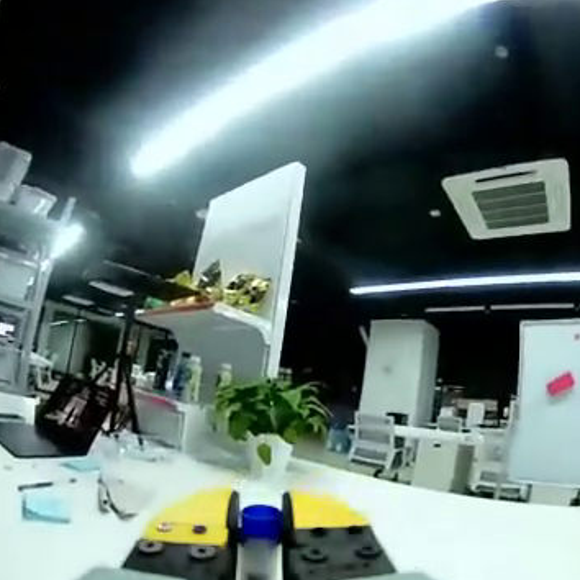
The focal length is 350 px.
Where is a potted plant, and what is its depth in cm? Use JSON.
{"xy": [271, 413], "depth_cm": 96.2}
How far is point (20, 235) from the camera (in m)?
2.102
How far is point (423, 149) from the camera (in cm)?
194.1
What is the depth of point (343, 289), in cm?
490.0
